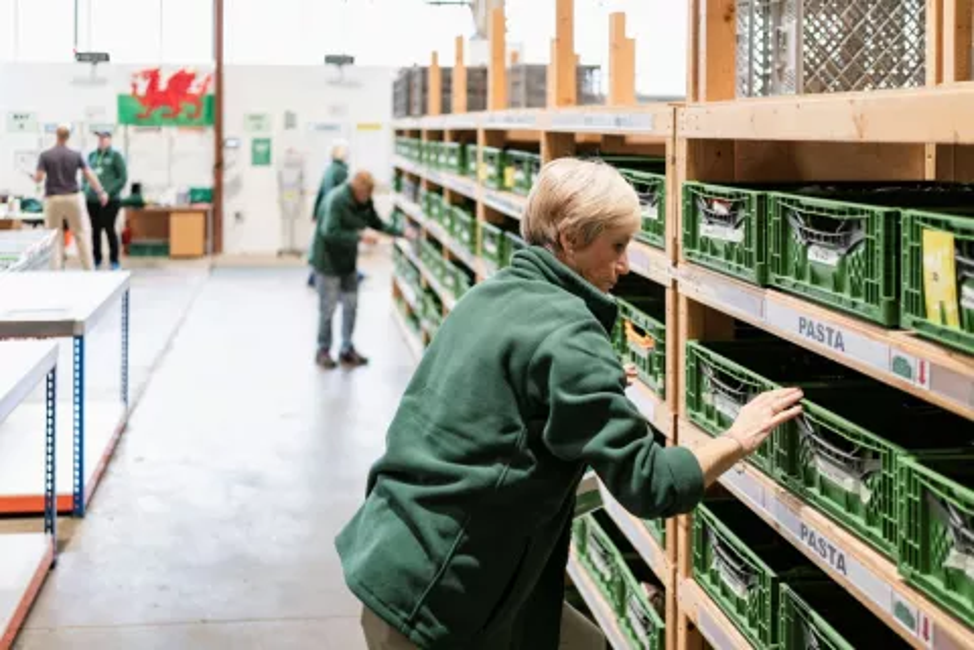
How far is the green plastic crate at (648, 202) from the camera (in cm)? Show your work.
Edges: (642, 170), (642, 242)
Physical span ≈ 20.0 cm
Span in the image = 242 - 170 = 72 px
Focal length ≈ 1300 px
Depth = focal length × physical span / span in the image = 1300 × 20.0 / 72 = 361.1 cm
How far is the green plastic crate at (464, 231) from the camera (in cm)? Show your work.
Edges: (454, 206), (473, 251)
Physical span ≈ 29.0 cm
Span in the image = √((473 - 454)² + (251 - 206)²) = 49 px
Depth = focal length × physical span / span in the image = 1300 × 29.0 / 49 = 769.4 cm
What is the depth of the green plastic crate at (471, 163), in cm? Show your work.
Edges: (472, 143), (470, 177)
Physical span ≈ 20.0 cm
Span in the image = √((472 - 470)² + (177 - 143)²) = 34 px
Depth = focal length × physical span / span in the image = 1300 × 20.0 / 34 = 764.7 cm
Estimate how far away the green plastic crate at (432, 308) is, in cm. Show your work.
Edges: (427, 288), (433, 328)
Physical span ≈ 29.8 cm
Span in the image = √((433 - 427)² + (328 - 288)²) = 40 px
Depth = focal length × physical span / span in the image = 1300 × 29.8 / 40 = 968.5 cm
